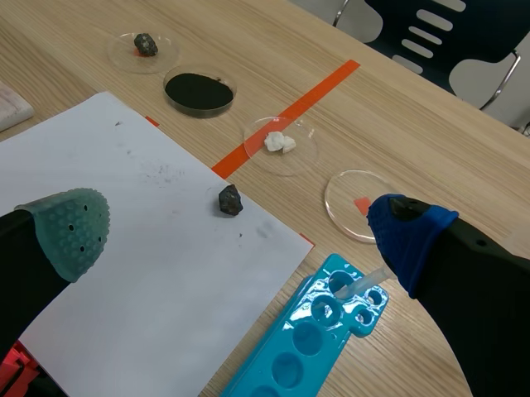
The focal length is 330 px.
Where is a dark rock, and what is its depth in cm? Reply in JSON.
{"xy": [230, 206], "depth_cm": 30.9}
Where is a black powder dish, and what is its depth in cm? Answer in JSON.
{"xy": [199, 91], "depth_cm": 40.1}
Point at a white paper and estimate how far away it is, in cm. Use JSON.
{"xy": [185, 275], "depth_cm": 27.8}
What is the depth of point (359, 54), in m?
0.523
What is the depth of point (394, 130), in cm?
43.6
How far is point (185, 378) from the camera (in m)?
0.237
